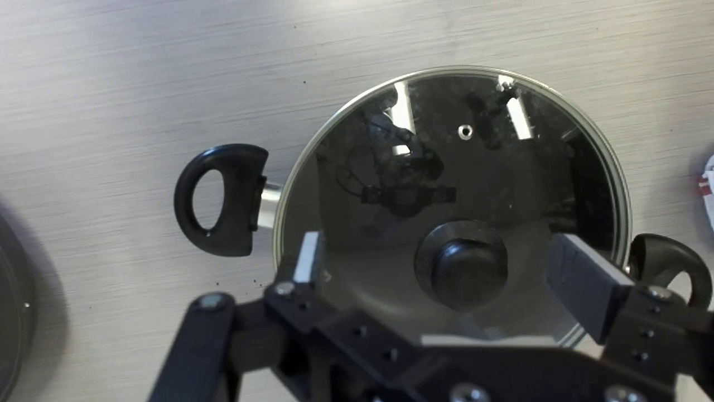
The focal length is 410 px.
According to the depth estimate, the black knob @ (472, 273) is 10.0 inches from the camera.
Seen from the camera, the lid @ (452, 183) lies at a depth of 11.0 inches.
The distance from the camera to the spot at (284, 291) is 4.4 inches.
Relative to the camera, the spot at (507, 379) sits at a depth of 3.4 inches.
